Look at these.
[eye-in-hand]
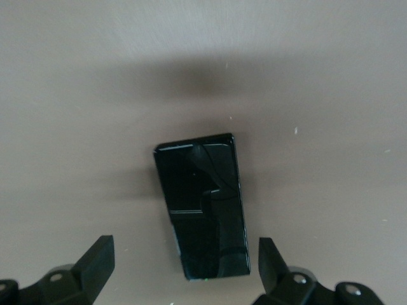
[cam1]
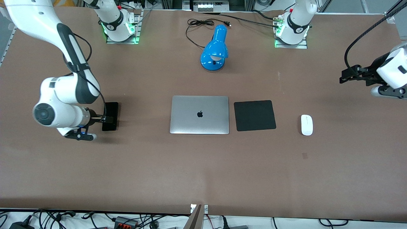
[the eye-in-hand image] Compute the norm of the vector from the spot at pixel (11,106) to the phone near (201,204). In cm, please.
17.8 cm

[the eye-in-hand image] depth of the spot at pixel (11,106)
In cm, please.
19.8 cm

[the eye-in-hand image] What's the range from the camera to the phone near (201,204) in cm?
22.5 cm

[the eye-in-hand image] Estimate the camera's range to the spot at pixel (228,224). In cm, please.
23.4 cm

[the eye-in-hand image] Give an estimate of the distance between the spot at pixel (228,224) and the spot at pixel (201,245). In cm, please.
3.5 cm

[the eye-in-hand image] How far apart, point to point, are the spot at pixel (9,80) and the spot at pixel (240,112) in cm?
18.3 cm

